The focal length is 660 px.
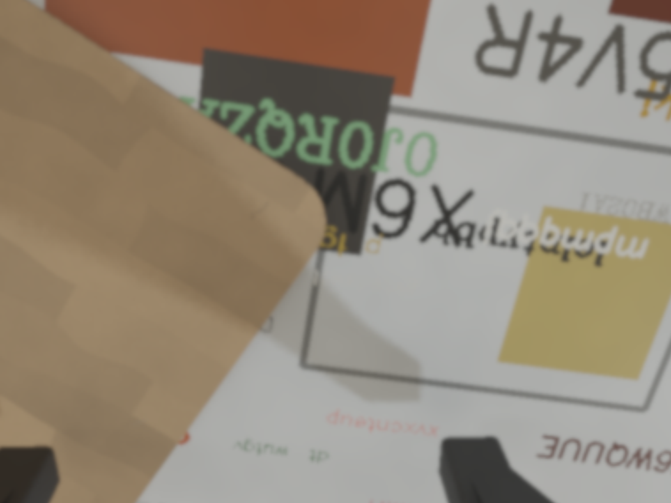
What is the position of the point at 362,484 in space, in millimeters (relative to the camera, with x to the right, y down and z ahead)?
(5, 44, 124)

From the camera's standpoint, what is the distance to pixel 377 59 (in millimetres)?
98

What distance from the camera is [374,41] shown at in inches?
3.83

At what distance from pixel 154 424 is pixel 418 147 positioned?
0.07 m

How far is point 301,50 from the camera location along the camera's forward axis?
97mm

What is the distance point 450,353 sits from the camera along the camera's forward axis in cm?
11.5

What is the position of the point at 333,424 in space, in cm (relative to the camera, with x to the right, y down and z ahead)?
(0.0, 3.1, 11.9)

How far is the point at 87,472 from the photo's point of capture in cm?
11.9

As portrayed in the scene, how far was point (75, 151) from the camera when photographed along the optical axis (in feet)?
0.33

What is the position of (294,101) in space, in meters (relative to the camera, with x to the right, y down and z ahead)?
(-0.006, -0.022, 0.099)

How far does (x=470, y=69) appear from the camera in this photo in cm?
9.9

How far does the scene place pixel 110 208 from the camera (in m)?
0.10

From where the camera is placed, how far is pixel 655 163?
0.346 ft
